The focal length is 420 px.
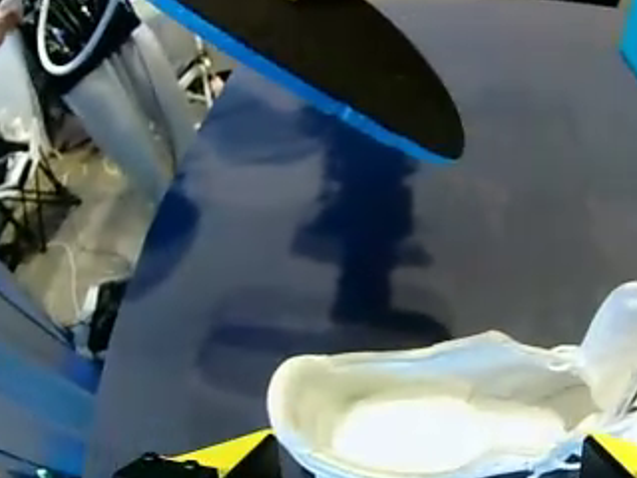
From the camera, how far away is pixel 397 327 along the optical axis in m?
0.321

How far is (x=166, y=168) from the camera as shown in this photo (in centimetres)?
145.3

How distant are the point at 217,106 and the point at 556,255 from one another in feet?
1.692

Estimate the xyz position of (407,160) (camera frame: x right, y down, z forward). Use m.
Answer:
(0.092, -0.085, 0.436)

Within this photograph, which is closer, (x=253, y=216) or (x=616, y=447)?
(x=616, y=447)

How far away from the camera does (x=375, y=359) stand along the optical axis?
0.215m

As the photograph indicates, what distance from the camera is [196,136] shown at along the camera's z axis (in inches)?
22.65

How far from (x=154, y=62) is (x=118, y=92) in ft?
0.602

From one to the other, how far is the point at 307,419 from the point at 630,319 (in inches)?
6.32

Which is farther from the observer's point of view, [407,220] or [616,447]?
[407,220]

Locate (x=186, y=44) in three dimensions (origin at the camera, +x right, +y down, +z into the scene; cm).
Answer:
(-59.5, -80.2, 156.9)

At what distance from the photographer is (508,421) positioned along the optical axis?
0.770 feet

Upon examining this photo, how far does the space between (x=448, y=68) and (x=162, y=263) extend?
44.9 centimetres

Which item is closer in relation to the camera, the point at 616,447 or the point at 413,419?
the point at 616,447

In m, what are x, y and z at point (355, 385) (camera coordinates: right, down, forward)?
(0.020, 0.087, 0.240)

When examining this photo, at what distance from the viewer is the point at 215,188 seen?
0.488 meters

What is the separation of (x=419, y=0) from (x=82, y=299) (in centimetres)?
162.1

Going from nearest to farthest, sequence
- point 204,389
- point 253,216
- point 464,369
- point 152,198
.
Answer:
1. point 464,369
2. point 204,389
3. point 253,216
4. point 152,198

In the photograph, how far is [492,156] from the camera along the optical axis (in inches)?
16.22

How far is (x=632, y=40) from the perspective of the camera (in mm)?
455

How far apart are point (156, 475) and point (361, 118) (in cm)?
10.1

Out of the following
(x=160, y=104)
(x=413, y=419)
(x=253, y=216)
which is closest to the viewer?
(x=413, y=419)

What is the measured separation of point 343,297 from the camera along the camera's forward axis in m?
0.351
